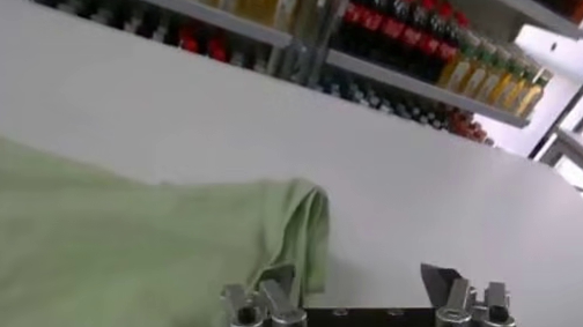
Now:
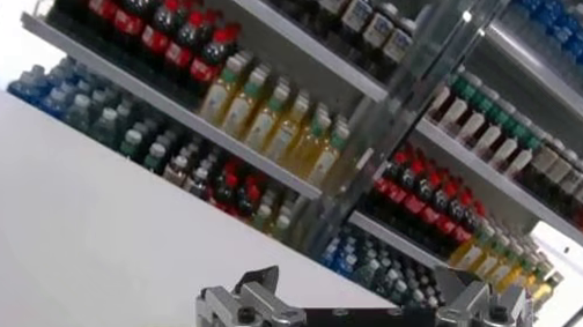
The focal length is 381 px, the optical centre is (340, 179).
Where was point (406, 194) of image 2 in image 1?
[382, 18]
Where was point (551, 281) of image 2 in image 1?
[540, 81]
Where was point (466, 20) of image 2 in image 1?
out of view
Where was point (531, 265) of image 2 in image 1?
[519, 69]
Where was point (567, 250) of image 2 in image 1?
[554, 46]
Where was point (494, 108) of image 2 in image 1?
out of view
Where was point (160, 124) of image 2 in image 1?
[89, 3]
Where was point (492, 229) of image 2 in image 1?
[477, 39]
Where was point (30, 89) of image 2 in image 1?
out of view
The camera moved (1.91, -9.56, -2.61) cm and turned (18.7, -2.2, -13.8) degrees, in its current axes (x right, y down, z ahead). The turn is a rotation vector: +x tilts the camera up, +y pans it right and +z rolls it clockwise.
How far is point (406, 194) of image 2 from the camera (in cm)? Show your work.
In image 1: (382, 18)
Lens distortion: small
Corrected for the turn = (382, 18) rotated by (-18.7, 2.2, 13.8) degrees = (414, 164)
Disparity in y = 164 - 194 = -30 px
Pixels from centre = 164 - 179 = -15 px
Depth = (focal length × move down - pixels from centre × move ahead) / disparity = (381 × (-9.56) - (-15) × (-2.61)) / (-30) = (-3642.36 - 39.15) / (-30) = -3681.51 / (-30) = 122.7 cm
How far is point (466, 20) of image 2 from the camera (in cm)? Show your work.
In image 1: out of view, so can't triangulate
Estimated depth ≈ 94.2 cm
